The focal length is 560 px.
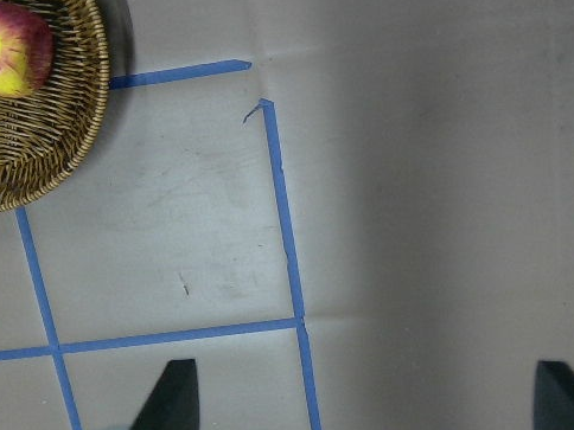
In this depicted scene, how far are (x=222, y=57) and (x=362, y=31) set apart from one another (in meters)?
0.117

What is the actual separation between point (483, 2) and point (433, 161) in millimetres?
134

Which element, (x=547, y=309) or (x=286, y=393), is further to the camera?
(x=286, y=393)

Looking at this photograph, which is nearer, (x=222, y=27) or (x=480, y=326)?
(x=222, y=27)

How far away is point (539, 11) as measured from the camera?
16.78 inches

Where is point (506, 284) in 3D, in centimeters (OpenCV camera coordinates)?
(19.9, 6.3, 49.3)

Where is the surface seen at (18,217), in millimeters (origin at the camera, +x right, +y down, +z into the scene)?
(-243, 2, 515)

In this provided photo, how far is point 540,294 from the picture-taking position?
1.617 feet

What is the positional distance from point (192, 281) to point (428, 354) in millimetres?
231

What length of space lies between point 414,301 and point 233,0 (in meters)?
0.306

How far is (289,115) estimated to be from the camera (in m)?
0.468

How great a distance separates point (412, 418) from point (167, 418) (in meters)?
0.474

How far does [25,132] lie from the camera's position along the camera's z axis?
0.487m

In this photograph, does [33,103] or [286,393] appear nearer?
[33,103]

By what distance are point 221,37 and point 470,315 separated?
33.1 centimetres

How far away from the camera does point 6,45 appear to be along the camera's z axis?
406 millimetres

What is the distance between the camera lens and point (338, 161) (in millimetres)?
475

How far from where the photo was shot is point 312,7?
44.2 cm

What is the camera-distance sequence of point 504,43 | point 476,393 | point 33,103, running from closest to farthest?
point 504,43 → point 33,103 → point 476,393

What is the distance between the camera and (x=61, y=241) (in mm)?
518

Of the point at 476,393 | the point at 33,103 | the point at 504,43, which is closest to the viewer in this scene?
the point at 504,43

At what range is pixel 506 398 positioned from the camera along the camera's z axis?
0.525 metres

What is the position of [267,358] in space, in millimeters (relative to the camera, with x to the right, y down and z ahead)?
(-18, 136, 534)
